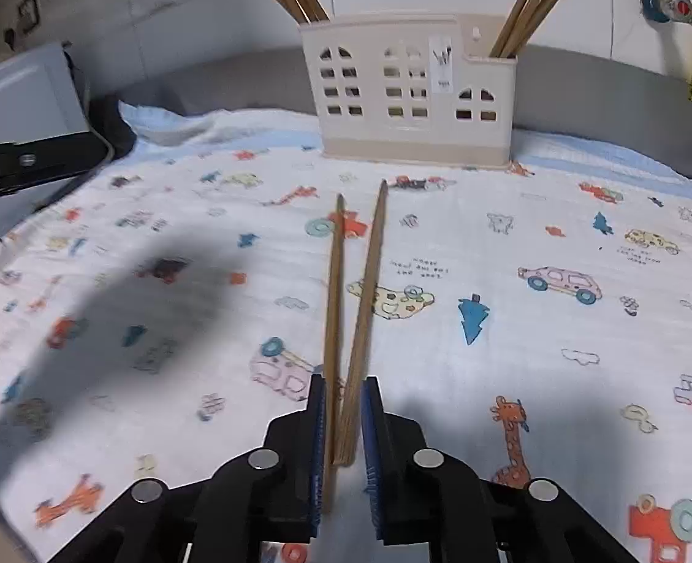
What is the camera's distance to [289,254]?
0.839 ft

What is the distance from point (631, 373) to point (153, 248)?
34.9 cm

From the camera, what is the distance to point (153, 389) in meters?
0.182

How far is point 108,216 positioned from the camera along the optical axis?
35.6 centimetres

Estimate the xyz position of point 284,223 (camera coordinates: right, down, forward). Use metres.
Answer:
(-0.048, -0.045, 0.287)

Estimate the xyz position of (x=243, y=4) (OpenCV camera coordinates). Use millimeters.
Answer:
(-132, -365, 384)

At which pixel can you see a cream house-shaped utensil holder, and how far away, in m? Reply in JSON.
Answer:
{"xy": [417, 90], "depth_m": 0.295}

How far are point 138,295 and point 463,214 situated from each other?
0.808 ft

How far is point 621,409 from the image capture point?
0.454 feet

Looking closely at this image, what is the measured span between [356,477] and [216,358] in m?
0.101

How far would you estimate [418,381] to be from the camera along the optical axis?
170mm

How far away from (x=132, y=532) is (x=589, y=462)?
166mm

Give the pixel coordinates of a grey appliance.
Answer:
(3, 108)

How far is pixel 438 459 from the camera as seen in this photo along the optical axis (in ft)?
0.257

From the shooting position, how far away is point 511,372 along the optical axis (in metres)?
0.166

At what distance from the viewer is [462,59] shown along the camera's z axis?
263 mm

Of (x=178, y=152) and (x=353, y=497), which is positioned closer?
(x=353, y=497)

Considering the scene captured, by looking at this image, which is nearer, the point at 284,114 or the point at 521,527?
the point at 521,527

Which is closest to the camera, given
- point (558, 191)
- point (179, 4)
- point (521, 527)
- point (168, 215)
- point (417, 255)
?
point (521, 527)
